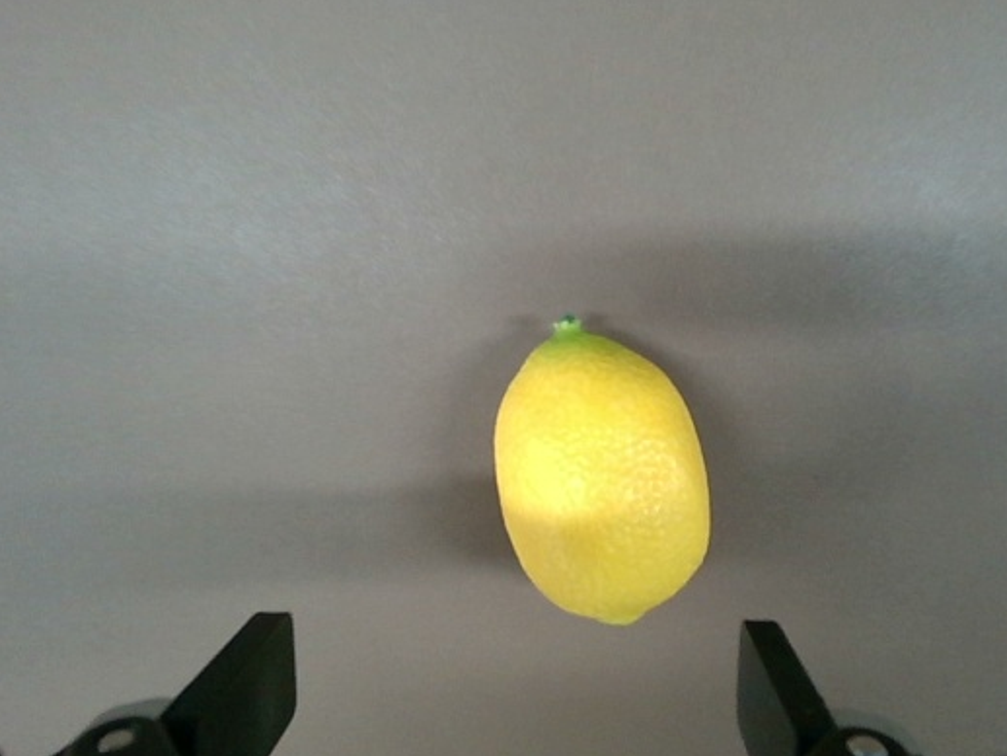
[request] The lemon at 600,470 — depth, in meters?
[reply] approx. 0.203 meters
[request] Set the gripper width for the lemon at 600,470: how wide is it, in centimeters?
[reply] approx. 5.8 centimeters
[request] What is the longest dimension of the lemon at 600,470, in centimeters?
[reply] approx. 9.2 centimeters
